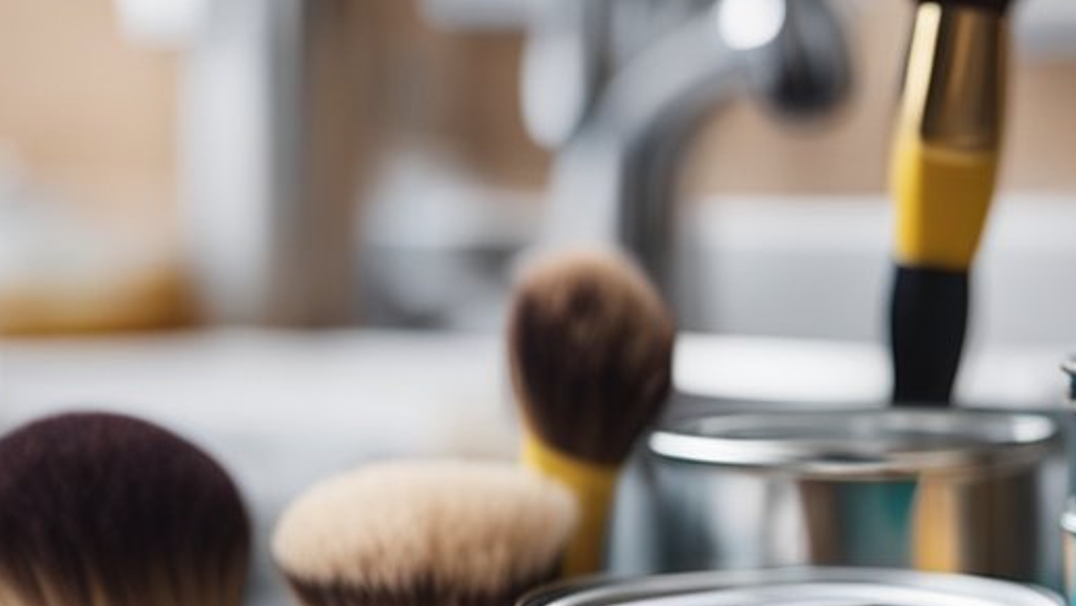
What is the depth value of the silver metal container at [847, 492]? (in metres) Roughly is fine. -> 0.66m
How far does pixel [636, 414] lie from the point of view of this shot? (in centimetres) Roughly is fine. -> 68cm
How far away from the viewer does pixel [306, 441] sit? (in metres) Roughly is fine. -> 0.79m
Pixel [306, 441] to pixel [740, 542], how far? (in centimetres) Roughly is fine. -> 16cm
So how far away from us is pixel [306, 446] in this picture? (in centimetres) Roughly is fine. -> 79cm
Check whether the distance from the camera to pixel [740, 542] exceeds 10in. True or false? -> True
